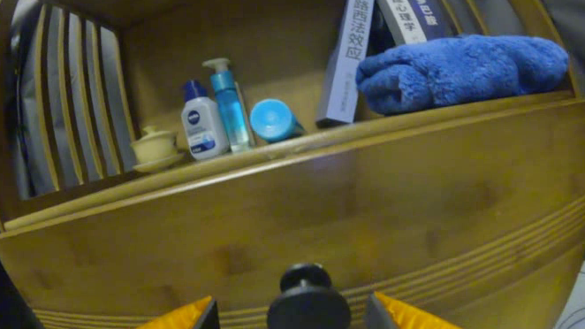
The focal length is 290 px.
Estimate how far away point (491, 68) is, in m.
0.147
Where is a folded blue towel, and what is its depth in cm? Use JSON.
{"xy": [458, 72], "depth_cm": 15.2}
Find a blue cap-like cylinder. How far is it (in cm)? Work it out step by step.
Location: (273, 120)
Opposite edges: (252, 127), (292, 113)
Span in pixels = sqrt((292 - 252)**2 + (127 - 113)**2) = 42 px
True span ~ 3.2 cm
Depth = focal length * true span / span in pixels = 290 * 3.2 / 42 = 22.1 cm
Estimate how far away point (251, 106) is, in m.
0.508
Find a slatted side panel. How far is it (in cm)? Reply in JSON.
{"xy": [73, 101], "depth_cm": 31.6}
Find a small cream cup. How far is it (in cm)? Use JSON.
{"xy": [154, 148], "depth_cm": 41.8}
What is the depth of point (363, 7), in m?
0.311
